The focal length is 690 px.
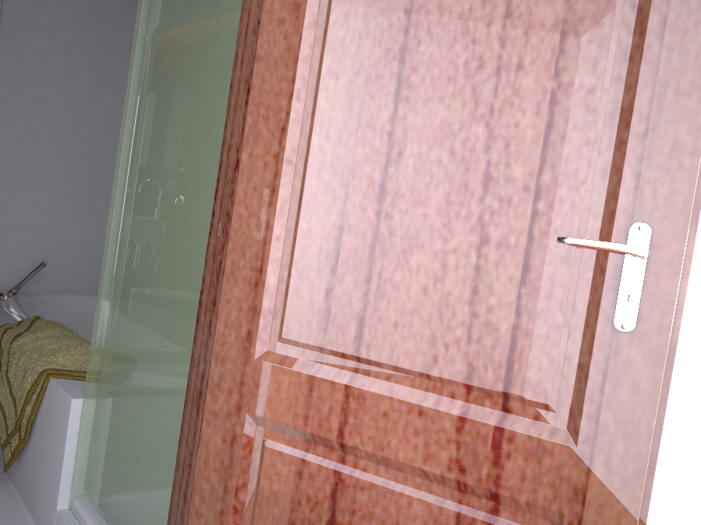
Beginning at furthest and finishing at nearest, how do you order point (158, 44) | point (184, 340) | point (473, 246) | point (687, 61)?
point (158, 44)
point (184, 340)
point (473, 246)
point (687, 61)

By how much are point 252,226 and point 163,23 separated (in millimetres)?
974

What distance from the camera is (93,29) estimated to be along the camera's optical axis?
3.53 m

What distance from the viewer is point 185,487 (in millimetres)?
1241

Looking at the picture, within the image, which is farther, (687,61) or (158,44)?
(158,44)

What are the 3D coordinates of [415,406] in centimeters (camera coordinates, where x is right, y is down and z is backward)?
(9, 21, -100)

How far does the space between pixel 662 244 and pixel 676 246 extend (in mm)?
16

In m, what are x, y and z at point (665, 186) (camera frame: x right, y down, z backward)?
(0.39, -0.09, -0.86)

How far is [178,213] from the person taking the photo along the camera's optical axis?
1658 millimetres

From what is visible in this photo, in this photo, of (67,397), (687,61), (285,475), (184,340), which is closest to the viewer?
(687,61)

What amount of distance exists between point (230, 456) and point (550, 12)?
32.9 inches

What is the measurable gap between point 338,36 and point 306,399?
0.57 metres

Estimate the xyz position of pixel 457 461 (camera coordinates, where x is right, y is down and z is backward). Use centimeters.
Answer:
(15, 28, -97)

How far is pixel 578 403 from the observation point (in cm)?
91

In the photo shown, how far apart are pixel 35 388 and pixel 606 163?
6.26 ft

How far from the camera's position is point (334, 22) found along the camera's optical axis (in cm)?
108

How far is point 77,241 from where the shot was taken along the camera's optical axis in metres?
3.64

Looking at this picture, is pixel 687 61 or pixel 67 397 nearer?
pixel 687 61

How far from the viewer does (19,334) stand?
252 cm

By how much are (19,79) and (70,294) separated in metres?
1.10

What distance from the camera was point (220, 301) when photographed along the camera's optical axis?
1159 mm

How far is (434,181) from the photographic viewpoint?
3.28 feet

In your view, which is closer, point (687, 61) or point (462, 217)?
point (687, 61)
